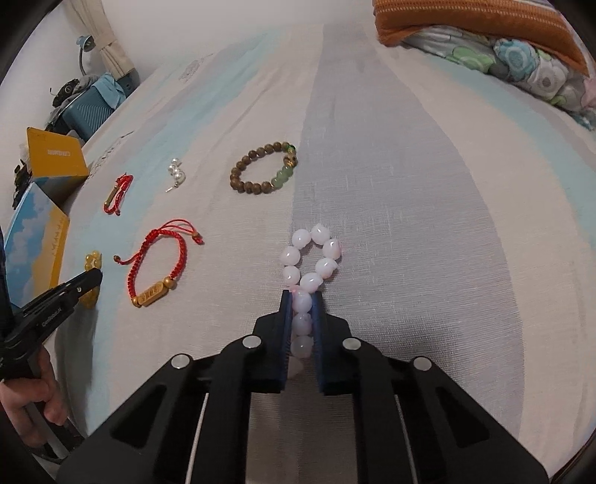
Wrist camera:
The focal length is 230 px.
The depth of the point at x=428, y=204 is one hundred forty-two millimetres.
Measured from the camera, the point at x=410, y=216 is one hundred forty millimetres away.
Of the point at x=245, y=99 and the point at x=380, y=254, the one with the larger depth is the point at x=245, y=99.
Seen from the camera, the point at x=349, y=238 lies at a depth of one hundred thirty-eight millimetres.
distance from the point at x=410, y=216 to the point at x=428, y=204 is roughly nineteen millimetres
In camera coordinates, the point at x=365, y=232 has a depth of one hundred thirty-nine millimetres.
